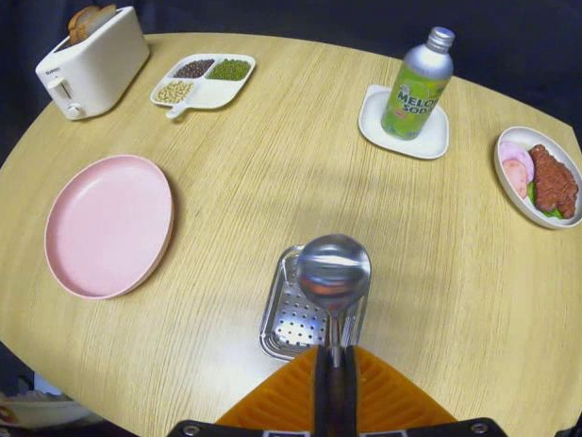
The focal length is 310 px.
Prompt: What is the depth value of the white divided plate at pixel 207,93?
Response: 41.9cm

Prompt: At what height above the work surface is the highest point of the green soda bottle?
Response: 19.2cm

